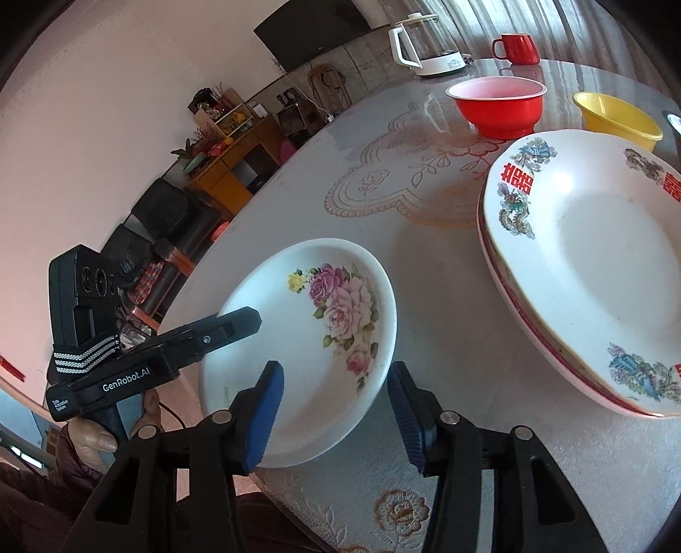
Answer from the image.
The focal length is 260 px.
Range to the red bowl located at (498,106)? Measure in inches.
~5.6 in

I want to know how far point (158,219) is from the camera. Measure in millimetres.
~1949 mm

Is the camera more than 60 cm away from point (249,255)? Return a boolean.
False

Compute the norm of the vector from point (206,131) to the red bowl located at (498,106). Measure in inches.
~113.5 in

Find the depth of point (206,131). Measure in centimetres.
~207.7 cm

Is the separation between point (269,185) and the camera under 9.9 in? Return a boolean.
False

